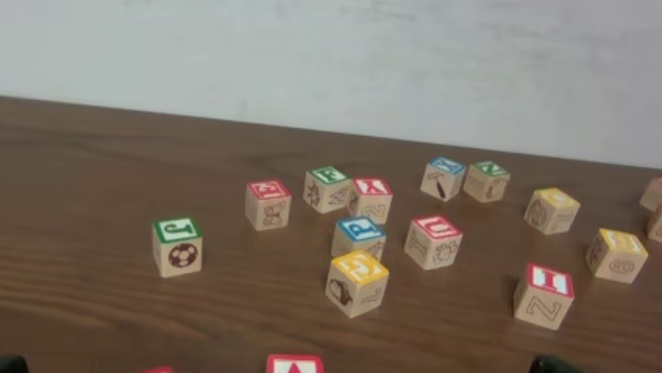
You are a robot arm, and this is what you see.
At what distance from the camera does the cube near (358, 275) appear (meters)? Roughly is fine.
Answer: It's about 0.34 meters away.
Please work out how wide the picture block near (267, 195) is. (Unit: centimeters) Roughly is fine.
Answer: My estimate is 4 centimeters.
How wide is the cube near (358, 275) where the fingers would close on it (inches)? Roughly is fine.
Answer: About 2 inches.
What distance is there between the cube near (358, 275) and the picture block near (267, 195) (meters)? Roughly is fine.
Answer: 0.11 meters or so.
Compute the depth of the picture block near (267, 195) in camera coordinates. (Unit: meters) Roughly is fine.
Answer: 0.42 meters.
